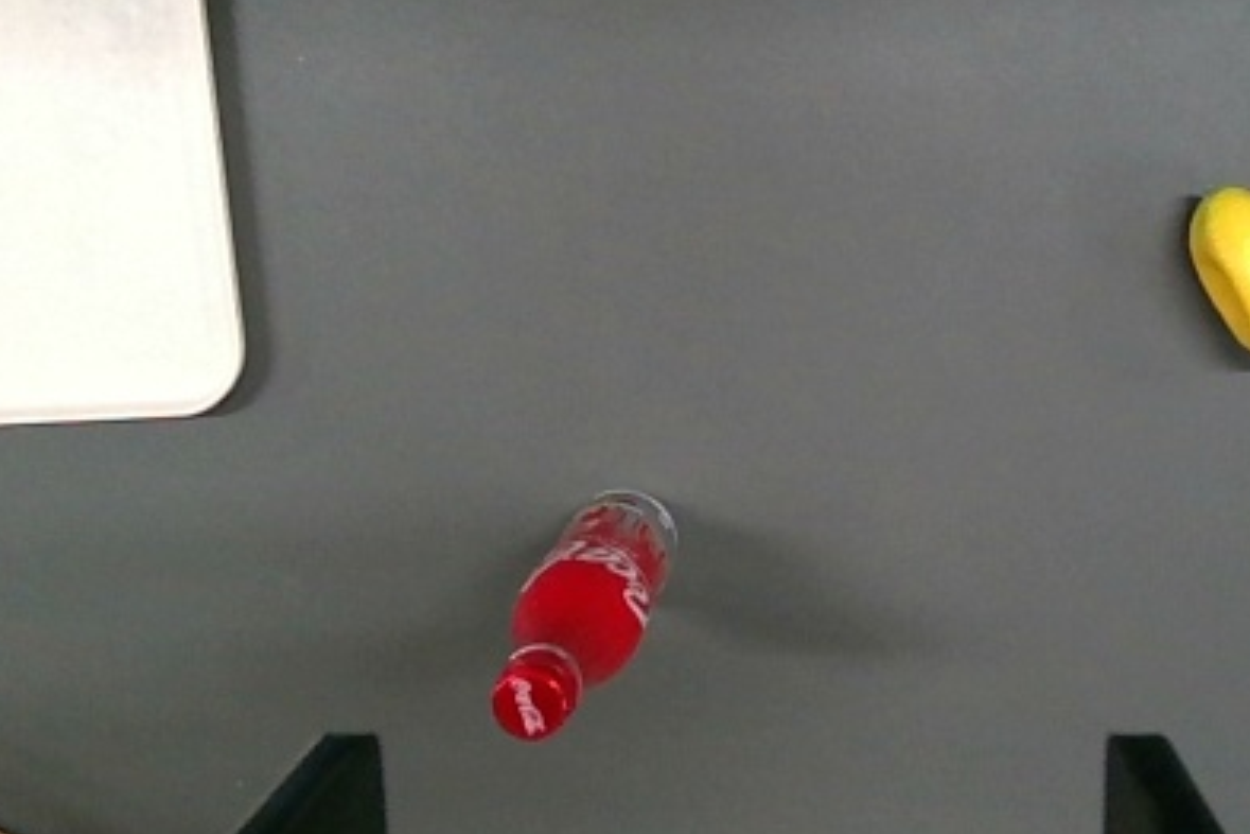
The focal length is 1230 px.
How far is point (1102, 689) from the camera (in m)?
0.61
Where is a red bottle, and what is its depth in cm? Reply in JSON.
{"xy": [583, 606], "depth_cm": 47.5}
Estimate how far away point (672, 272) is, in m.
0.59
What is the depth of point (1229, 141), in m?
0.58
